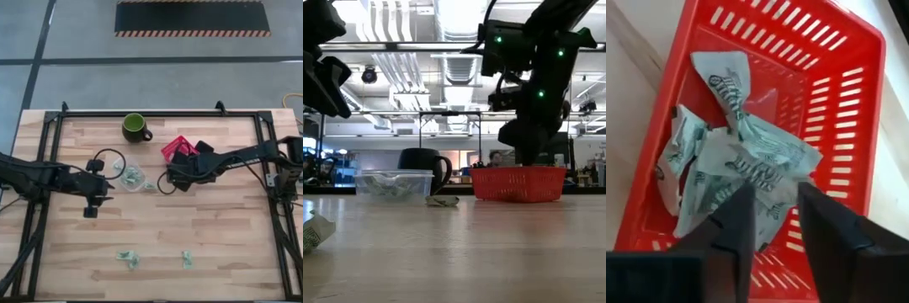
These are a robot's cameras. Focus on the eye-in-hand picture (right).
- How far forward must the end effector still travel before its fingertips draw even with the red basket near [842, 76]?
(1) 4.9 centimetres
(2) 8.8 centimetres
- (2) 8.8 centimetres
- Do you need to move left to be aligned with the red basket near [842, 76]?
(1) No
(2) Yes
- (1) No
